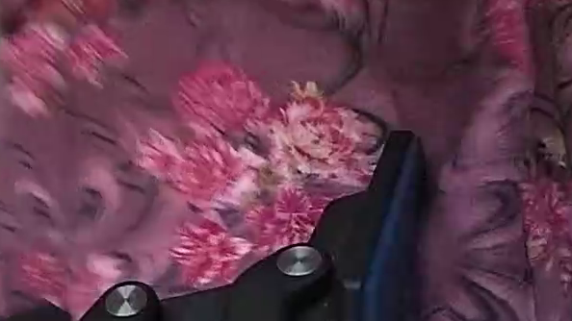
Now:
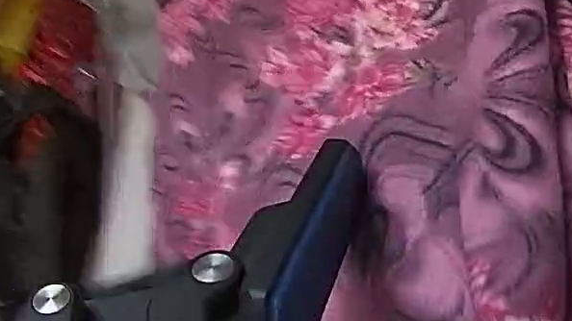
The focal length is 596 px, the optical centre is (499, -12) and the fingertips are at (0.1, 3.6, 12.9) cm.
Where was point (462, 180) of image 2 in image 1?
out of view
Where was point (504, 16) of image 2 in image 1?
[483, 183]
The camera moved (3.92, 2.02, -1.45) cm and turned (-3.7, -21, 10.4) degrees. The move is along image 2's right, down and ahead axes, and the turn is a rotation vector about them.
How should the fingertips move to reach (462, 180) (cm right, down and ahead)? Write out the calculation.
Match in image 1: out of view, so can't triangulate
Estimated depth ~ 10.5 cm
Right of the camera = (x - centre x) * depth / focal length = (462 - 499) * 10.5 / 596 = -0.7 cm
Down from the camera = (y - centre y) * depth / focal length = (180 - (-12)) * 10.5 / 596 = 3.4 cm
From the fingertips = (right, down, depth) - fingertips = (-0.7, 3.4, 10.5) - (0.1, 3.6, 12.9) = (-0.8, -0.2, -2.4) cm
Is that point where the fingertips would close? yes
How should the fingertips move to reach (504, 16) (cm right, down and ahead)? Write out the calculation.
Match in image 1: (483, 183)
Lens distortion: small
Corrected for the turn = (483, 183) rotated by (3.7, 21, -10.4) degrees = (742, 132)
Parallax in x = 742 - 504 = 238 px
Pixels from centre = 742 - 499 = 243 px
Depth = (focal length * move right - pixels from centre * move ahead) / parallax = (596 * 3.92 - 243 * (-1.45)) / 238 = (2336.32 - (-352.35)) / 238 = 2688.67 / 238 = 11.3 cm
Right of the camera = (x - centre x) * depth / focal length = (504 - 499) * 11.3 / 596 = 0.1 cm
Down from the camera = (y - centre y) * depth / focal length = (16 - (-12)) * 11.3 / 596 = 0.5 cm
From the fingertips = (right, down, depth) - fingertips = (0.1, 0.5, 11.3) - (0.1, 3.6, 12.9) = (0.0, -3.1, -1.6) cm
Is that point where the fingertips would close? no
